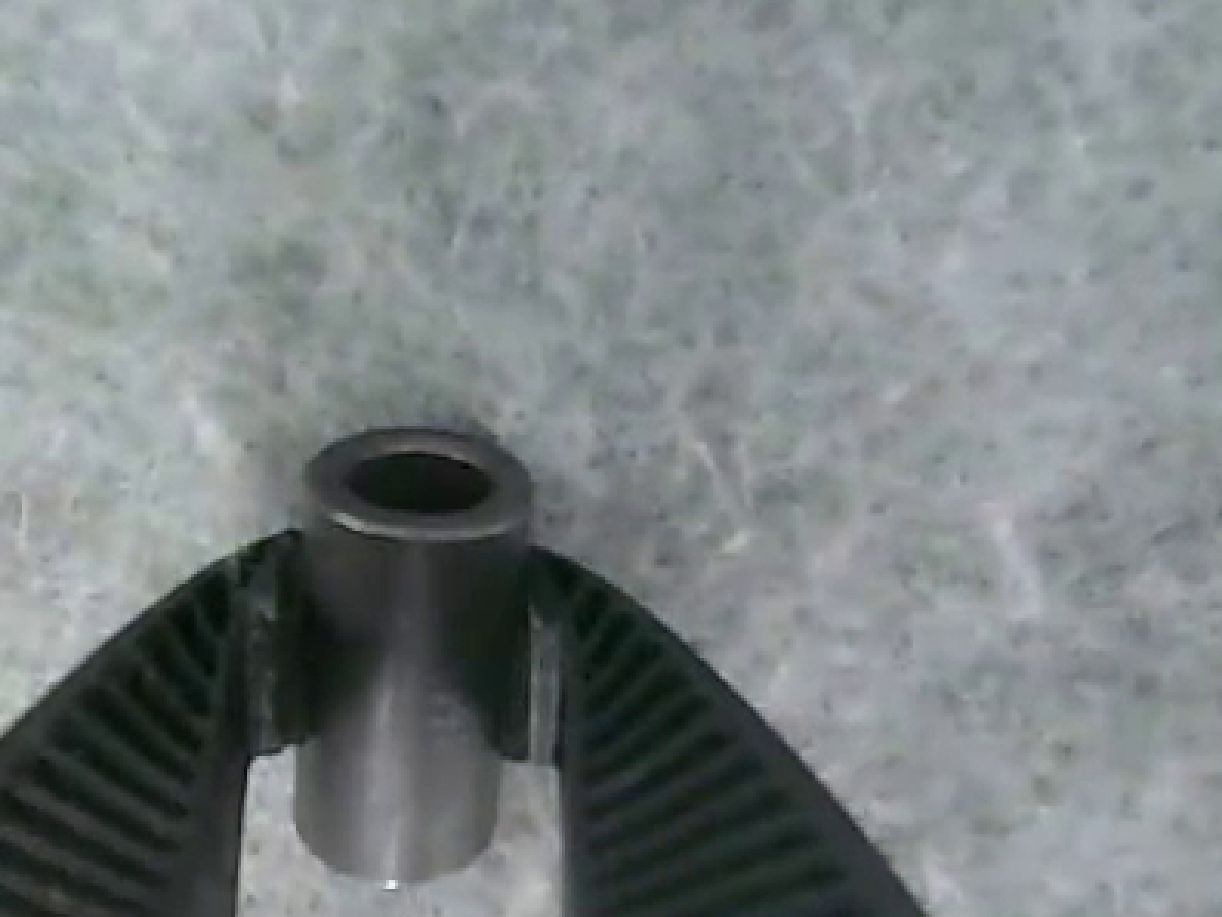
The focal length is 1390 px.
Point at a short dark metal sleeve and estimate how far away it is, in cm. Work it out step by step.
Pixel: (418, 514)
Edges: (405, 882), (420, 431)
Size in pixels = √((420 - 405)² + (882 - 431)²) = 451 px
Physical size ≈ 3.8 cm
Depth = focal length × physical size / size in pixels = 1390 × 3.8 / 451 = 11.7 cm
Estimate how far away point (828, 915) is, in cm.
8.4
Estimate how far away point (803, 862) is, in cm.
8.8
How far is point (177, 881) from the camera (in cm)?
8.9
